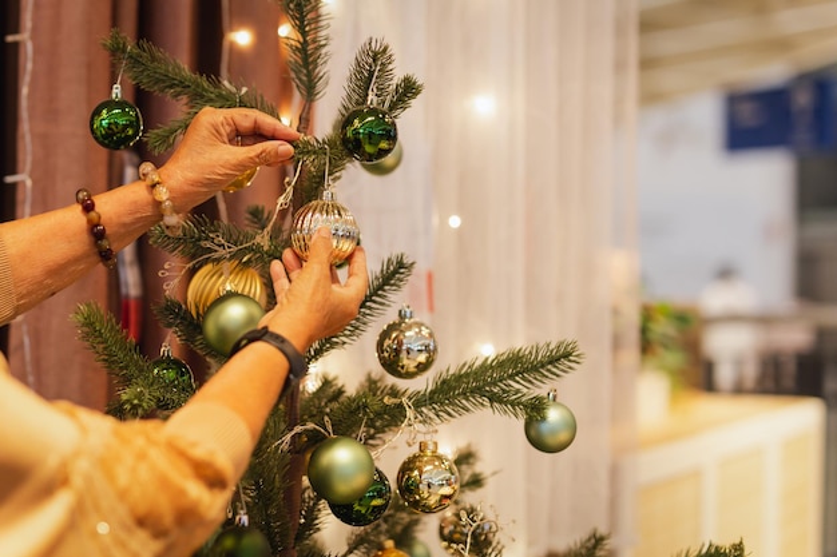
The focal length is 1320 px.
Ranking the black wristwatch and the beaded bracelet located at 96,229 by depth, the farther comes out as the beaded bracelet.
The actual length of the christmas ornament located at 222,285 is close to 7 cm.
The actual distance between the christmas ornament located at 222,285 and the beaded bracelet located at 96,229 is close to 13 cm.
